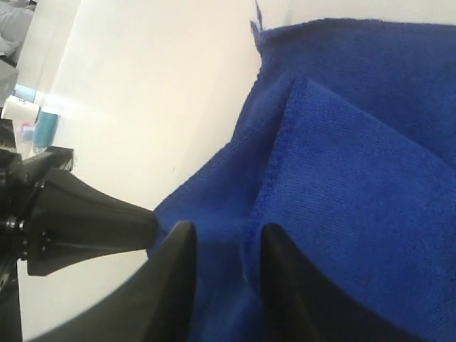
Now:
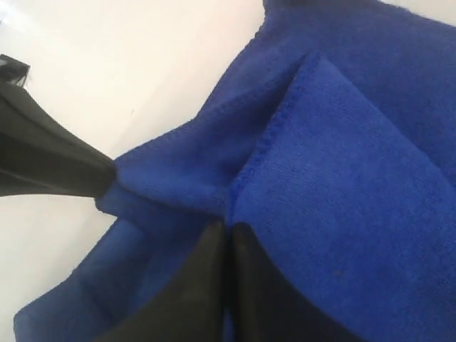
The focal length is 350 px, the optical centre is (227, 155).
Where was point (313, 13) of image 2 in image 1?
[300, 45]
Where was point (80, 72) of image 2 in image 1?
[126, 145]
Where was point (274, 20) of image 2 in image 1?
[269, 60]
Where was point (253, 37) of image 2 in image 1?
[256, 79]
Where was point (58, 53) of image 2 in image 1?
[106, 132]
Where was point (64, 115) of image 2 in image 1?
[120, 185]
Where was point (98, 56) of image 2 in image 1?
[137, 127]
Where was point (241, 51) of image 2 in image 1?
[249, 94]
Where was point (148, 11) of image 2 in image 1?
[168, 78]
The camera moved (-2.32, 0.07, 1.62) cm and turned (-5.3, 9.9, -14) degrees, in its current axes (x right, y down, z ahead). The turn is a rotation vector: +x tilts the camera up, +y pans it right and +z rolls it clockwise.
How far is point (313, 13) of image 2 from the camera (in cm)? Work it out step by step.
In image 1: (300, 45)
Lens distortion: small
With the camera's turn undone = (300, 45) rotated by (5.3, -9.9, 14) degrees = (269, 26)
Disparity in x = 269 − 313 = -44 px
Pixels from centre = 269 − 227 = 42 px
Depth = (focal length × move right − pixels from centre × move ahead) / disparity = (350 × (-2.32) − 42 × 1.62) / (-44) = (-812 − 68.04) / (-44) = -880.04 / (-44) = 20.0 cm
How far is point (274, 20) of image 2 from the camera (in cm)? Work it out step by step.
In image 1: (269, 60)
Lens distortion: small
With the camera's turn undone = (269, 60) rotated by (5.3, -9.9, 14) degrees = (235, 32)
Disparity in x = 235 − 274 = -39 px
Pixels from centre = 235 − 227 = 8 px
Depth = (focal length × move right − pixels from centre × move ahead) / disparity = (350 × (-2.32) − 8 × 1.62) / (-39) = (-812 − 12.96) / (-39) = -824.96 / (-39) = 21.2 cm
